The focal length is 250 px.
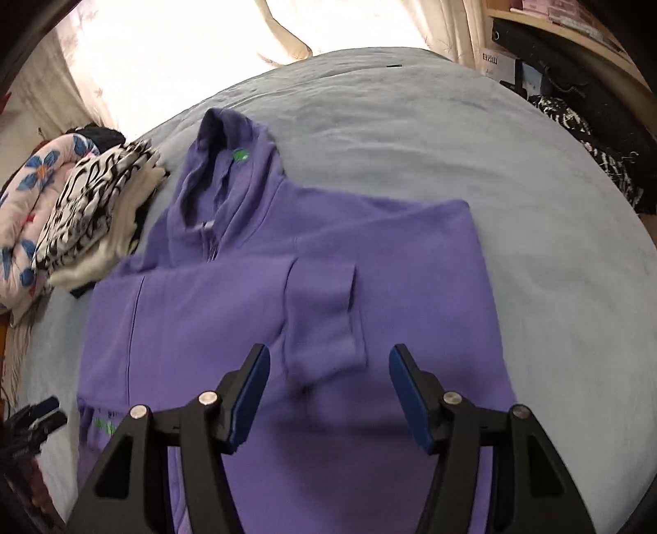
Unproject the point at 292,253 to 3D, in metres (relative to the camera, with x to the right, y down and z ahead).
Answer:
(-0.032, -0.026, 0.219)

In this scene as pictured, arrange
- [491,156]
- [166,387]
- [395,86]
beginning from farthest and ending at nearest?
[395,86] → [491,156] → [166,387]

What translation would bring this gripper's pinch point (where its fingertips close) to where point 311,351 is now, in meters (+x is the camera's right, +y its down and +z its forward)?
(-0.014, 0.012, 0.043)

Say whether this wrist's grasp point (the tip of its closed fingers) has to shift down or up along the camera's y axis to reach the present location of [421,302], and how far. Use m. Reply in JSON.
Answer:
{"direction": "up", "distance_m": 0.022}

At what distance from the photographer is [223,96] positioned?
0.66m

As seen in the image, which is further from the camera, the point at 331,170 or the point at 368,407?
the point at 331,170

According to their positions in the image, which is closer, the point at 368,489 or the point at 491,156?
the point at 368,489

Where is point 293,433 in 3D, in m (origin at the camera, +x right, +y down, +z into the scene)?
(-0.024, 0.101, 0.145)

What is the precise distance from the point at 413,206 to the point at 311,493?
24.9 cm

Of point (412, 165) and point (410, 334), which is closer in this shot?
point (410, 334)

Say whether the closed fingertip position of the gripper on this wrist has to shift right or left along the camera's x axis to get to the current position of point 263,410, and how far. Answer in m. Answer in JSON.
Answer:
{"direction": "left", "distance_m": 0.047}

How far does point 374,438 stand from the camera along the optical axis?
134 mm

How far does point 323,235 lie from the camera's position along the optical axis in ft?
0.72

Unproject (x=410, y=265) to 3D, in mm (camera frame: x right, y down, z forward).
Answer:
(63, -14, 187)

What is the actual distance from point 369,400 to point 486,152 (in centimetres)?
32.0

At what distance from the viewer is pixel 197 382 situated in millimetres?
179

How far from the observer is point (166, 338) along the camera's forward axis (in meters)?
0.21

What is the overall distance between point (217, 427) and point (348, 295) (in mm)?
138

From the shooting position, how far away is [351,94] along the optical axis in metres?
0.40

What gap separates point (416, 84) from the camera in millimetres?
379

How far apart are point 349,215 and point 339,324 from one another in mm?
105

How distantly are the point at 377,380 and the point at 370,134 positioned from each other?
1.052ft

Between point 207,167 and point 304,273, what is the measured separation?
0.859ft

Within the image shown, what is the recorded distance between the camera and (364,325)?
173 millimetres

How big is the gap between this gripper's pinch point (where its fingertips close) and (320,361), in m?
0.04

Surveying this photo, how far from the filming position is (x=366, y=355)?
16.3cm

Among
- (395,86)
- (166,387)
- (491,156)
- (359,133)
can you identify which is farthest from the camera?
(395,86)
